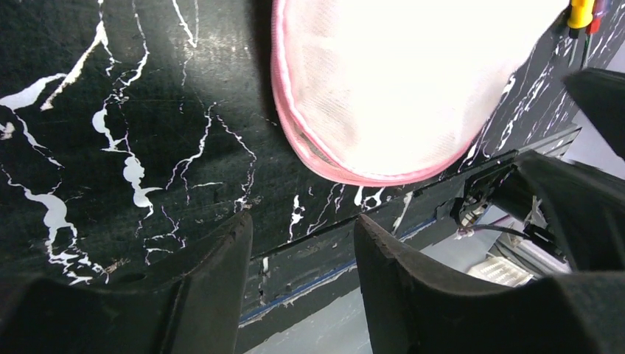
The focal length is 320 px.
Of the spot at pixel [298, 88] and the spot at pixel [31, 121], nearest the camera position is the spot at pixel [31, 121].
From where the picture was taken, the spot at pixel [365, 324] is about 479 millimeters away.
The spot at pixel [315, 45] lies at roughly 134 millimeters from the camera.
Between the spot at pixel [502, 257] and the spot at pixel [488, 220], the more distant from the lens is the spot at pixel [502, 257].
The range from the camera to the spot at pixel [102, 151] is 129 millimeters.
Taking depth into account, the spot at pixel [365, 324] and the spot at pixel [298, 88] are 432 millimeters apart.
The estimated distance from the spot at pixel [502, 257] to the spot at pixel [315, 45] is 828 millimeters.
